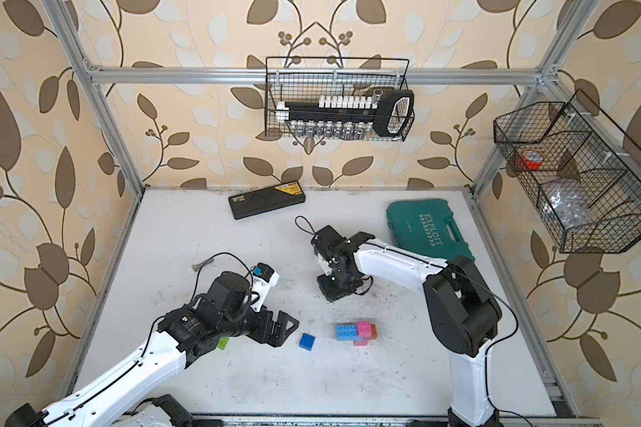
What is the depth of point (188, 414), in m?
0.68
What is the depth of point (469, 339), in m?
0.52
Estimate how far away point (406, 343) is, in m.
0.89
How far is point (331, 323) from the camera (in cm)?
92.6
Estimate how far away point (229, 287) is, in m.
0.59
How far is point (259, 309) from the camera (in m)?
0.69
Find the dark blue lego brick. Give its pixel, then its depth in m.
(307, 341), 0.880 m
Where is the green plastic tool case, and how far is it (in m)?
(429, 226), 1.058 m
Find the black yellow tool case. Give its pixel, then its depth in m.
(251, 202), 1.167 m
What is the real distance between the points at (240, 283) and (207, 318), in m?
0.08
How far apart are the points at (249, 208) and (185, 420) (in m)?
0.66
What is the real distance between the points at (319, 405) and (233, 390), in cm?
20.1
